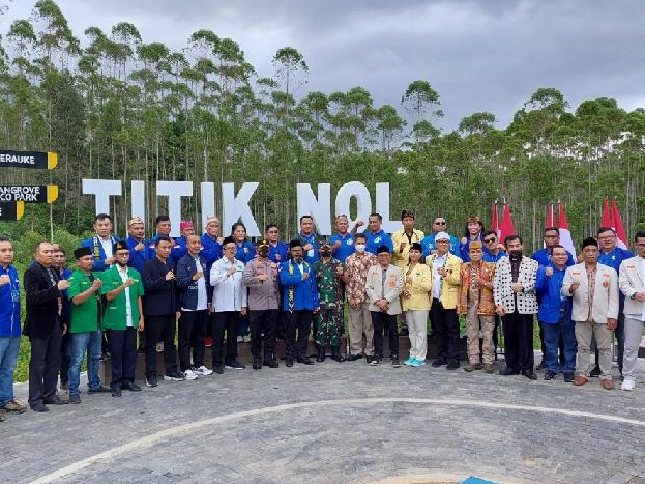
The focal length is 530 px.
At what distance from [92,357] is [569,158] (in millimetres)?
40129

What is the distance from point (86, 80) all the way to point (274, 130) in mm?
16366

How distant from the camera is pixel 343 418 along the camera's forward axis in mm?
5448

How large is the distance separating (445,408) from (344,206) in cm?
623

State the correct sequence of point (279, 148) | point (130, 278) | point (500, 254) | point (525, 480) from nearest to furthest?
1. point (525, 480)
2. point (130, 278)
3. point (500, 254)
4. point (279, 148)

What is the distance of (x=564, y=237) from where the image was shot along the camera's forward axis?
8466 millimetres

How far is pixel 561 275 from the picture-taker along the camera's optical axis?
686cm

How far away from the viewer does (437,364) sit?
25.2 ft

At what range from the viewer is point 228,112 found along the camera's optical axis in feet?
120

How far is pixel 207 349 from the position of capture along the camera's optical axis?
25.5ft

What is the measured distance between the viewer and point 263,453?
453 centimetres

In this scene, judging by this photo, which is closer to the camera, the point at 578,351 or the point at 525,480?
the point at 525,480

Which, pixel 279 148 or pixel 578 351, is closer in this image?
pixel 578 351

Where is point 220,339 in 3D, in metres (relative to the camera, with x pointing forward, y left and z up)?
(7.30, 1.41, -1.34)

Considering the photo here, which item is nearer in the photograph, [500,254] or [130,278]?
[130,278]

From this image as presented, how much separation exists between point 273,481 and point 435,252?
15.4ft

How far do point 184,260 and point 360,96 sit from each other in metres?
34.0

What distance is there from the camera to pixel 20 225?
92.5 ft

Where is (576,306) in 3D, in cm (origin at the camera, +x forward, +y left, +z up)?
(670, -314, -80)

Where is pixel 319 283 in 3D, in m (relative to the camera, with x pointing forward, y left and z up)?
(7.92, 0.05, -0.62)

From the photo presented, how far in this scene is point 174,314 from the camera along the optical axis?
22.6ft

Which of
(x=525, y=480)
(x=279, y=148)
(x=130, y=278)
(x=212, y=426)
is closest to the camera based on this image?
(x=525, y=480)

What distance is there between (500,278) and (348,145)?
33.3 meters
